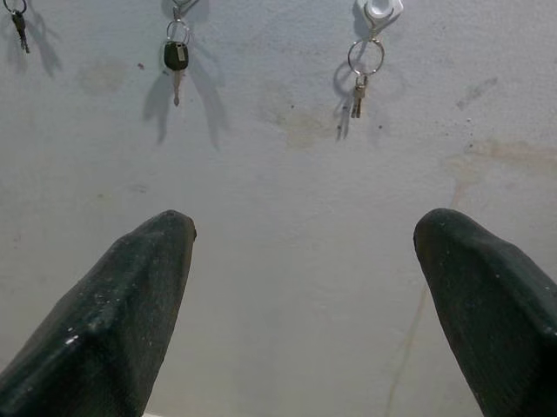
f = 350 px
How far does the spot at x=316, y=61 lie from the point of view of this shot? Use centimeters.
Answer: Roughly 44.2 cm.
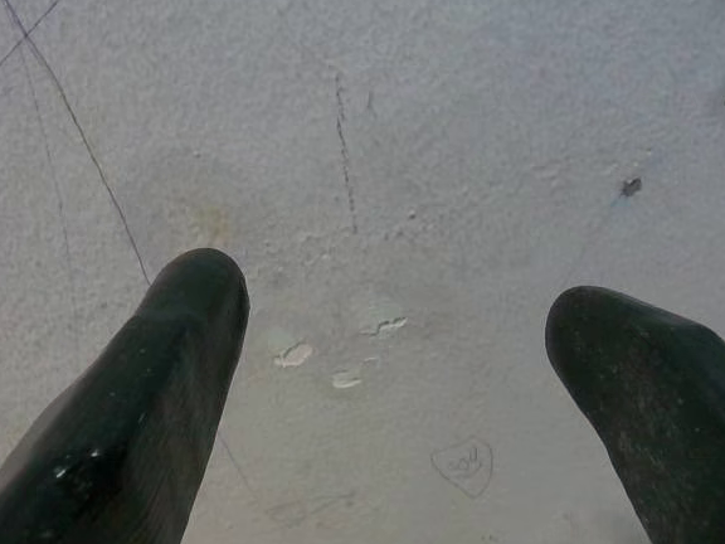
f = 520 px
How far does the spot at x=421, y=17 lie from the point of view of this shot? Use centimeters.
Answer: Roughly 15.4 cm.
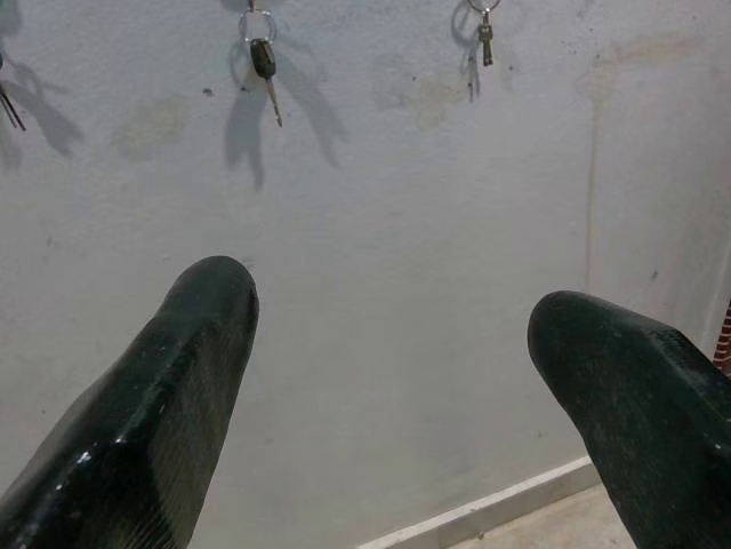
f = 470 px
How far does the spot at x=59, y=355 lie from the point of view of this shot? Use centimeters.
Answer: Roughly 51.7 cm.
